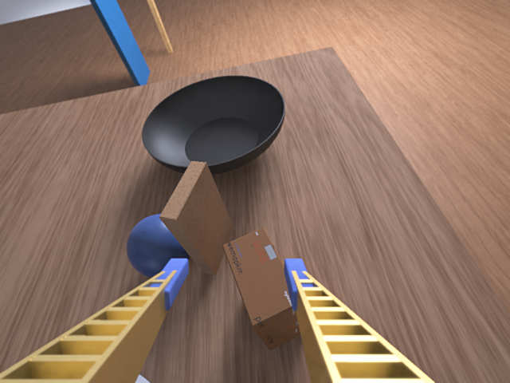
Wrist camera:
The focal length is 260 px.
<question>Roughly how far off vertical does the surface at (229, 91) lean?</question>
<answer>36°</answer>
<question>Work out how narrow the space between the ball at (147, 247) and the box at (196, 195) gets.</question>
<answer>0.010 m</answer>
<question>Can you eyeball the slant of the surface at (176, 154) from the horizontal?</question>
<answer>32°</answer>
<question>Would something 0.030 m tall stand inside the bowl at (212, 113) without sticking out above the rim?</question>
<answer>yes</answer>
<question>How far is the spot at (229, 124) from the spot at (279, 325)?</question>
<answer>0.334 m</answer>
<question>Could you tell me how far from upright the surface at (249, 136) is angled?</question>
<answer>90°</answer>
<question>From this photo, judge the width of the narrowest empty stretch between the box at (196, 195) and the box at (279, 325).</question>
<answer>0.036 m</answer>
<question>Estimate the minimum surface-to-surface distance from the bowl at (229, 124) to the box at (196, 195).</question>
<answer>0.050 m</answer>
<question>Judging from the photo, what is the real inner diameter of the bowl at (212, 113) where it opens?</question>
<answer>0.205 m</answer>
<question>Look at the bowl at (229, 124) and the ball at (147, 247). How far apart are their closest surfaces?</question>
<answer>0.061 m</answer>
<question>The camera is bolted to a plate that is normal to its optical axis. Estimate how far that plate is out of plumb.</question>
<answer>51°</answer>
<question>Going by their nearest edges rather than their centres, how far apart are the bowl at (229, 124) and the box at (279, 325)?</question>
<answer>0.126 m</answer>
